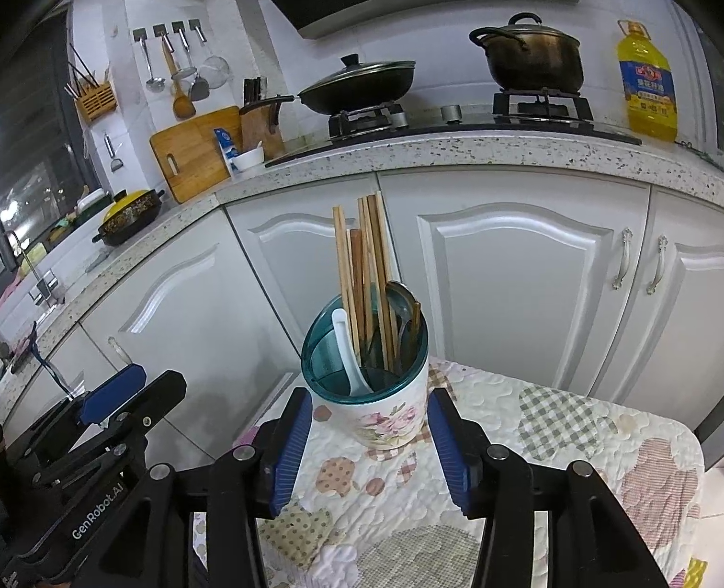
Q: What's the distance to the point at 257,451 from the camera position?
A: That's 75 mm.
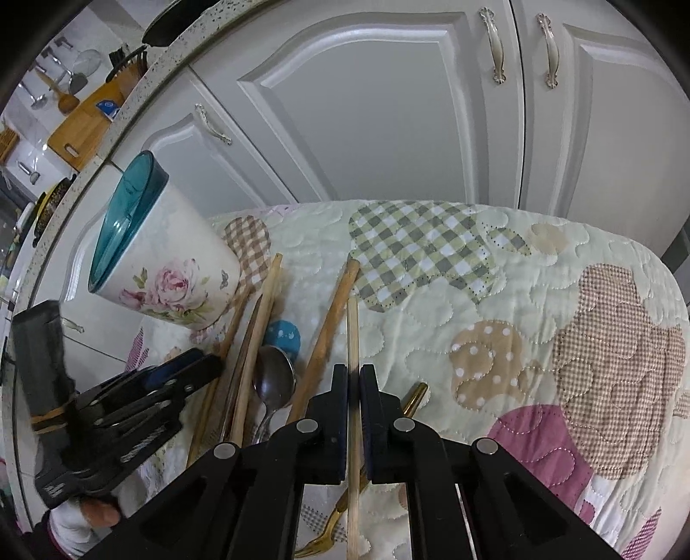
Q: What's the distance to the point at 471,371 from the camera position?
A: That's 128 mm.
